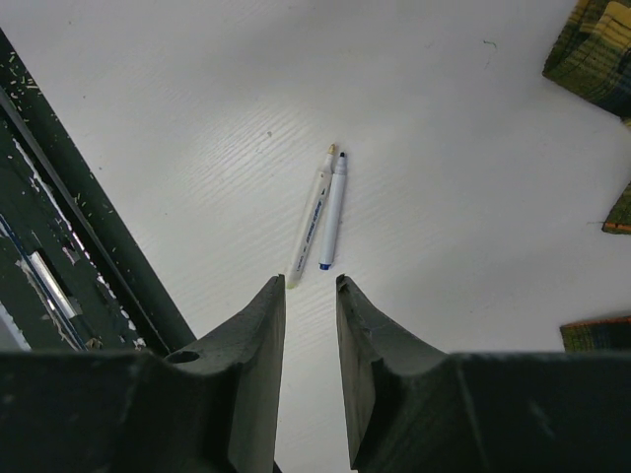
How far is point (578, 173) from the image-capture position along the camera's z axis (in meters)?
0.245

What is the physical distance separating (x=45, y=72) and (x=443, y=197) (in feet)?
1.118

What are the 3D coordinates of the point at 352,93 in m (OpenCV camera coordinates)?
(0.026, -0.101, 0.269)

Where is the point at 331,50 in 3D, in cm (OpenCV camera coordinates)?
(1.1, -13.1, 26.7)

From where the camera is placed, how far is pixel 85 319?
35.0 centimetres

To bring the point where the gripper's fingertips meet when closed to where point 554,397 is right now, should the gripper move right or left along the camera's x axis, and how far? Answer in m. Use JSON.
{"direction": "right", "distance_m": 0.022}

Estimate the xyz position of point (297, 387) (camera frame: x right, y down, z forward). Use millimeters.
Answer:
(-15, 123, 314)

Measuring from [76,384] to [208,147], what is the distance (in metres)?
0.286

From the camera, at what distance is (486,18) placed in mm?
243

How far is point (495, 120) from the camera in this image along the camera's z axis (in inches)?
9.87

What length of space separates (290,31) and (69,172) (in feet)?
0.785

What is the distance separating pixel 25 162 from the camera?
34.0cm

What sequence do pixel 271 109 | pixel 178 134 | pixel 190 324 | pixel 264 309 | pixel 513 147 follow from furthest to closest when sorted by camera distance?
pixel 190 324 → pixel 178 134 → pixel 271 109 → pixel 513 147 → pixel 264 309

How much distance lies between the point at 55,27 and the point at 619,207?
1.444ft

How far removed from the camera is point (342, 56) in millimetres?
266

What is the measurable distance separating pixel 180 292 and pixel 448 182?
0.230m

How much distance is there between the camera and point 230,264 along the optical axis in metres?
0.310

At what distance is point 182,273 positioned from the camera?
1.055 feet

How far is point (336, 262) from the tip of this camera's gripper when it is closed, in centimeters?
14.1

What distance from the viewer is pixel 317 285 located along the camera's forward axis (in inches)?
11.65

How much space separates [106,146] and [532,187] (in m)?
0.328

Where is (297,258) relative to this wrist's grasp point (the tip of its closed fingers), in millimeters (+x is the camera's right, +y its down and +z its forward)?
(-12, -1, 137)

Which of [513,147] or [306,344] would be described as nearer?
[513,147]

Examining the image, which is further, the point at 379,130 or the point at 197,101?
the point at 197,101

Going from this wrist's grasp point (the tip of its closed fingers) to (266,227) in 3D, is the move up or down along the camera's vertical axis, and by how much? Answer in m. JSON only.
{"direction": "up", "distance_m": 0.025}

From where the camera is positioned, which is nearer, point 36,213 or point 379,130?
point 379,130

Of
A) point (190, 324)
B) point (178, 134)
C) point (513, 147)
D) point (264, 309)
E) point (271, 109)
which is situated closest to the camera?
point (264, 309)
